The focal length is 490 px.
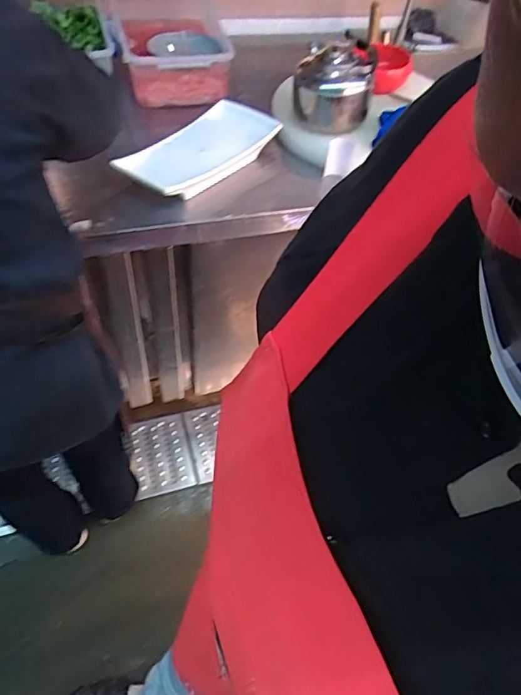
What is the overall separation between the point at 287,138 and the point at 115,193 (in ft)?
1.255

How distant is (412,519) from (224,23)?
5.116 ft

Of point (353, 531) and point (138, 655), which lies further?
point (138, 655)

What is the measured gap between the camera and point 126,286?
1.053m

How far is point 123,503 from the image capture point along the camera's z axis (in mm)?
1320

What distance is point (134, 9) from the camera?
1199 mm

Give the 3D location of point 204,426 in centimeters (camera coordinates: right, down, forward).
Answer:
(-17.2, 24.2, 149.9)

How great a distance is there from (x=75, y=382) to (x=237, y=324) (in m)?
0.562

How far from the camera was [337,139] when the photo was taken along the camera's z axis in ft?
3.252

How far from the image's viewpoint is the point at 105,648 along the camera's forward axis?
43.48 inches

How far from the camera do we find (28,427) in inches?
27.46

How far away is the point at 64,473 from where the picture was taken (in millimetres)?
1271

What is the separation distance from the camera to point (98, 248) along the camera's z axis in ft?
2.756

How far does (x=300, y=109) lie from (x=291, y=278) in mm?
858

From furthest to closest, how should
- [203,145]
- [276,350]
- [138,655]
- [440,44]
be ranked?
[440,44]
[138,655]
[203,145]
[276,350]

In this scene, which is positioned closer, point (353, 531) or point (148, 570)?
point (353, 531)

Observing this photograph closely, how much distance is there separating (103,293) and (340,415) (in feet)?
2.879

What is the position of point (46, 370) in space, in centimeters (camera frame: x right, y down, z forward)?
(-28.9, 3.1, 65.6)

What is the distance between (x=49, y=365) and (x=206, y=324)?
0.536m

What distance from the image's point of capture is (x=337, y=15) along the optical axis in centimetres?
147.4

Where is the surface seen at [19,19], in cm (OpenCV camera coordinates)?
(-22.9, -31.0, 46.1)

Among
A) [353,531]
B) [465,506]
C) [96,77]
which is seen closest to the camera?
[465,506]

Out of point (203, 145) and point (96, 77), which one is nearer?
point (96, 77)
